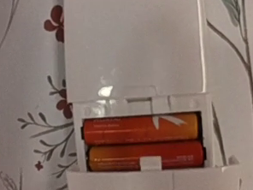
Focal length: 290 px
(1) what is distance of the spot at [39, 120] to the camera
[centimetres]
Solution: Approx. 12.6 cm.
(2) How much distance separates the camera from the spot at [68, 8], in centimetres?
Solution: Approx. 10.9 cm.
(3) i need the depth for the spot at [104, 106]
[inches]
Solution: Approx. 4.2 in.
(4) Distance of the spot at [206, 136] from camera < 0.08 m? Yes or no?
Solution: No.
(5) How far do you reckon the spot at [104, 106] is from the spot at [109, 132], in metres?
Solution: Approx. 0.010 m.
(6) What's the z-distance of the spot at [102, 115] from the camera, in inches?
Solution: Approx. 4.2 in.
